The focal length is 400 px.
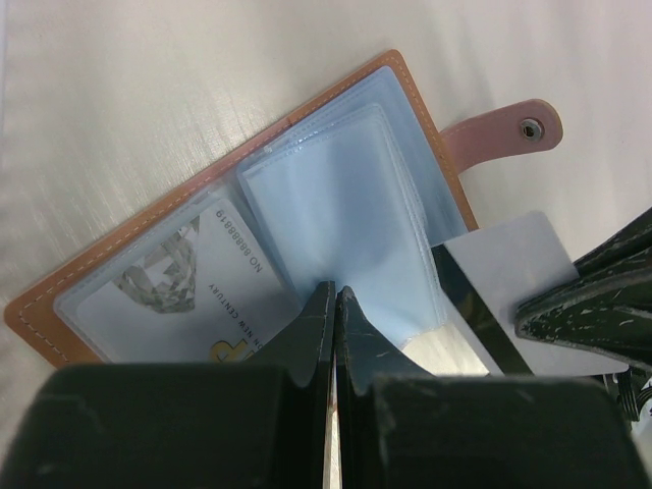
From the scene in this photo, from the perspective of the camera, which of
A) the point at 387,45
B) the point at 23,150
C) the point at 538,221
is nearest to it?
the point at 23,150

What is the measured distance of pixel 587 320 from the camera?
0.454ft

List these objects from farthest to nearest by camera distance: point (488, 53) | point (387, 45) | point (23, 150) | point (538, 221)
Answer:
point (488, 53) > point (387, 45) > point (538, 221) > point (23, 150)

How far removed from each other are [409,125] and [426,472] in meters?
0.145

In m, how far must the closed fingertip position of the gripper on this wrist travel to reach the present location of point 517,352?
0.082

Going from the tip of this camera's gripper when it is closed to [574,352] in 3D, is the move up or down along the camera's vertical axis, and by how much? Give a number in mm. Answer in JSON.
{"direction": "down", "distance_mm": 23}

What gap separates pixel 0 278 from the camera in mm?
103

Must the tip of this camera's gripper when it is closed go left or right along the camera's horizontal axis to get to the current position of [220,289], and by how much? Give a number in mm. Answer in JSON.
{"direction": "left", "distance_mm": 36}

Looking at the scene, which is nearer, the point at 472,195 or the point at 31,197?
the point at 31,197

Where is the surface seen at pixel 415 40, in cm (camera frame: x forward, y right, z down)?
(16.5, 3.5, -8.6)

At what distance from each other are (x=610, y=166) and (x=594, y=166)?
2.0 centimetres

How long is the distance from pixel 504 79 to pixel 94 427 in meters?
0.217

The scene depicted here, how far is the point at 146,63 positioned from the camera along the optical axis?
0.116m

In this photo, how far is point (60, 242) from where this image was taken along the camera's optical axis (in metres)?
0.109

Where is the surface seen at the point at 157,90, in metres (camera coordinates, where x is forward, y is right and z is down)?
(0.118, -0.052, -0.046)

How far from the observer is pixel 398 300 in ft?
0.515

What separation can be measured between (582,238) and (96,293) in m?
0.259

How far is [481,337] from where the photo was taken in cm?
16.7

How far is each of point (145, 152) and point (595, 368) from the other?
0.180 metres

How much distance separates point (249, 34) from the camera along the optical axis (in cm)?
13.0

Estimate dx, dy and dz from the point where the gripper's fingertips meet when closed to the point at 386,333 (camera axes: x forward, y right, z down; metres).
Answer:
(0.010, 0.021, 0.016)

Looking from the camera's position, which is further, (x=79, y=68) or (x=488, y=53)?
(x=488, y=53)

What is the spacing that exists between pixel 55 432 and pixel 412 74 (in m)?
0.170

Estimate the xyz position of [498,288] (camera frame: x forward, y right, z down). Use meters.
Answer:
(0.149, 0.063, 0.016)

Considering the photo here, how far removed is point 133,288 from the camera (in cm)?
11.1

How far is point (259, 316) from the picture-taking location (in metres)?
0.133
